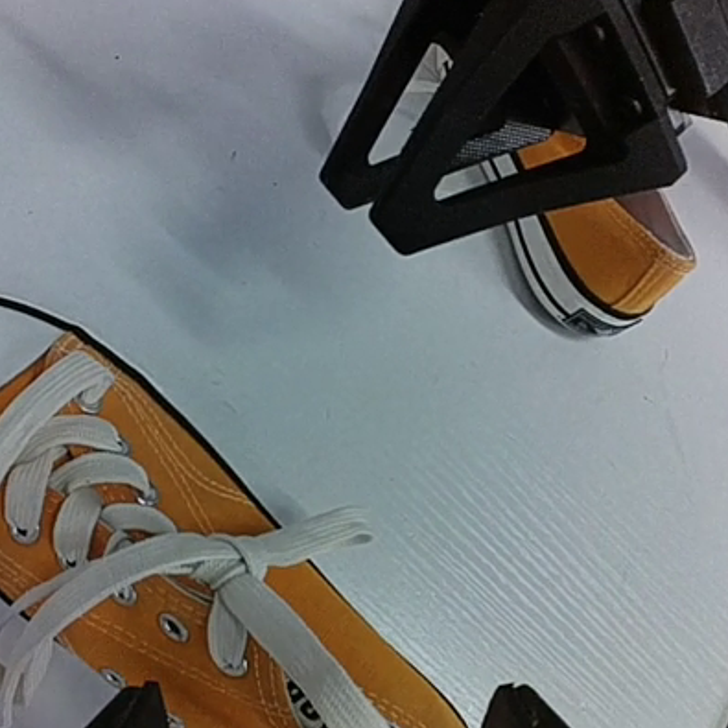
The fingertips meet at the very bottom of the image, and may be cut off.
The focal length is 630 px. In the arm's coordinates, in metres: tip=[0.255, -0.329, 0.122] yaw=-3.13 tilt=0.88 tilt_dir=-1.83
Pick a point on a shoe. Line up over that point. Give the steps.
Shoe: at (41, 454)
Spot straight below the gripper: (264, 688)
Gap right in the picture ≈ -0.063 m
Gap up in the picture ≈ 0.059 m
Picture right, in the arm's axes = (cos(yaw), sin(yaw)) = (cos(-3.13), sin(-3.13)) = (-1.000, -0.012)
Picture up, in the arm's axes = (-sin(yaw), cos(yaw)) = (0.012, -1.000)
Move = gap right × picture right + gap up × picture up = -0.063 × (-1.000, -0.012) + 0.059 × (0.012, -1.000) = (0.064, -0.058) m
Target = tip + move = (0.255, -0.329) + (0.064, -0.058) = (0.319, -0.387) m
Length of the move = √(0.064² + (-0.058)²) = 0.086 m
Lined up before the move (within 0.02 m)? 0.086 ≥ 0.02, so no
